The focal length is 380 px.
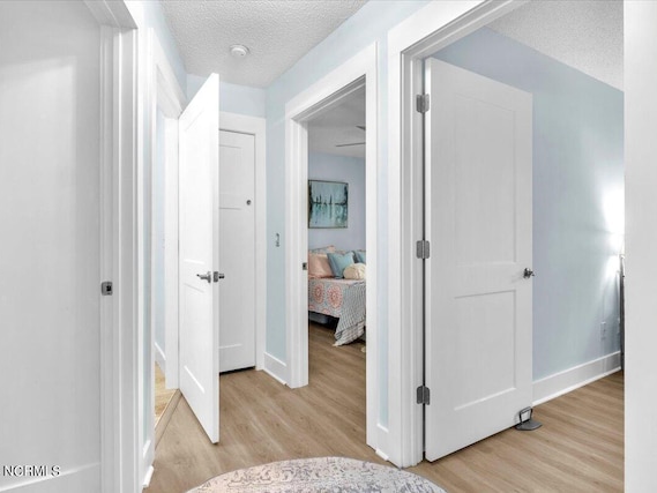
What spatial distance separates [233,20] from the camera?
2.20 metres

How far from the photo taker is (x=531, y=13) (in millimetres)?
2146

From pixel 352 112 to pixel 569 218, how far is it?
2.33 meters

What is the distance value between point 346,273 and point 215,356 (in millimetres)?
3149

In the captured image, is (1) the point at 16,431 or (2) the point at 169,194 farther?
(2) the point at 169,194

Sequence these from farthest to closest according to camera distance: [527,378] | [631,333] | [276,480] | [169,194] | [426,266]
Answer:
[169,194], [527,378], [426,266], [276,480], [631,333]

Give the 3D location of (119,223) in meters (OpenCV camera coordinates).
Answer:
(-0.83, -0.09, 1.52)

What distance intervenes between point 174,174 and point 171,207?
0.77 ft

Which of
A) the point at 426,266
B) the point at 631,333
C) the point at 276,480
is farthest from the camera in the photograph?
the point at 426,266

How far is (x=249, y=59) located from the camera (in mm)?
2695

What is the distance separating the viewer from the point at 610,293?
3.09m

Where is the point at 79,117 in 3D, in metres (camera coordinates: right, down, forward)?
(-0.98, -0.51, 1.50)

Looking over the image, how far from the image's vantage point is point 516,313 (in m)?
2.20

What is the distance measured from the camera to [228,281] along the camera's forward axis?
3.13 metres

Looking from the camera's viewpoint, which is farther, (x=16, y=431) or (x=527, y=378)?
(x=527, y=378)

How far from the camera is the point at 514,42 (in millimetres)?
2411

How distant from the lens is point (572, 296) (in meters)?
2.79

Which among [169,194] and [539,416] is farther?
[169,194]

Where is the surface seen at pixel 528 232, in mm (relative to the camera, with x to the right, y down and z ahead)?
(1178, -82, 2273)

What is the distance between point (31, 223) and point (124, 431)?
0.88m

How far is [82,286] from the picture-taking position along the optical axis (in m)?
1.52

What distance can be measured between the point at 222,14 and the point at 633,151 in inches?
81.7

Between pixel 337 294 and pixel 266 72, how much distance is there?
2.49 m
